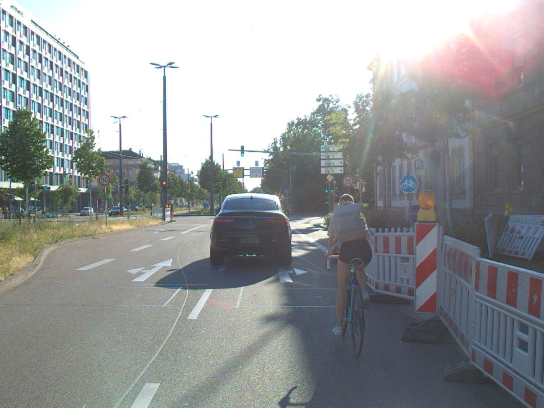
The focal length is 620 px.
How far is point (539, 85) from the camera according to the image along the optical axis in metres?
20.9

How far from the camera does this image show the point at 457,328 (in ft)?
22.5

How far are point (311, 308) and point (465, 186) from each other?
21.8 metres

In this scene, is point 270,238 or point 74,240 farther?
point 74,240

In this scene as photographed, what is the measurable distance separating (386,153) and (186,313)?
22.1 meters

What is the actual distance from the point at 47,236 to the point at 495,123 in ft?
58.3

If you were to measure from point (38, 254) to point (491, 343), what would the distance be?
13702mm

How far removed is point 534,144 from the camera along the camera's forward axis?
2129 centimetres

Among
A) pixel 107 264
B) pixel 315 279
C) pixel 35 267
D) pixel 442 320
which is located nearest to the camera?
pixel 442 320

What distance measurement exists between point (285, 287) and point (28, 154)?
763 inches

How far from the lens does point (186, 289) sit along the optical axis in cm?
1111

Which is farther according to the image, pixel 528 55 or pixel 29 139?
pixel 29 139

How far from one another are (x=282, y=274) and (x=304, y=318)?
5217 millimetres

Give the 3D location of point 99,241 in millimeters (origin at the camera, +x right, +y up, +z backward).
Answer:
(-6825, -1429, -24616)

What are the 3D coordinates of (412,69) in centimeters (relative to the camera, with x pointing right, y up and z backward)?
(430, 391, -1885)

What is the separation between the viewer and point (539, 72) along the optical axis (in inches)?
823

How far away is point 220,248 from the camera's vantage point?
14235 millimetres

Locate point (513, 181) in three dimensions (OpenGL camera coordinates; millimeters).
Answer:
(9234, 840, -23576)

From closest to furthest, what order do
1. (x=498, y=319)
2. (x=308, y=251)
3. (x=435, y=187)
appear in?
(x=498, y=319)
(x=308, y=251)
(x=435, y=187)

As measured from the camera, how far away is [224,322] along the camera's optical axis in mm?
7967

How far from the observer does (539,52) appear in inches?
823

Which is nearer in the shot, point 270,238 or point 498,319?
point 498,319

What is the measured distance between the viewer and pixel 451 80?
18.2 m
